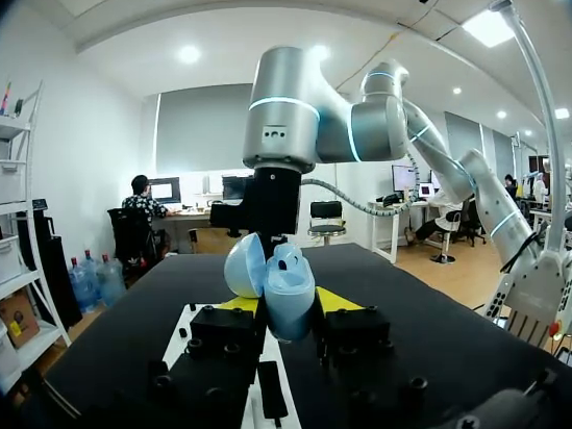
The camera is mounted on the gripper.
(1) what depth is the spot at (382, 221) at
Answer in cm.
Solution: 290.0 centimetres
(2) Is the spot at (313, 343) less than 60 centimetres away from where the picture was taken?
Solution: yes
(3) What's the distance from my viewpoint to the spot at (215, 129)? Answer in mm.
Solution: 2761 millimetres
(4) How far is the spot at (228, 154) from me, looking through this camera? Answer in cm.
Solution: 282.1 centimetres
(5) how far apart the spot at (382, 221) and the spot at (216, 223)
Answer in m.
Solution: 3.013 metres
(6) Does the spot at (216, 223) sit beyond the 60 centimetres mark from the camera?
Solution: no
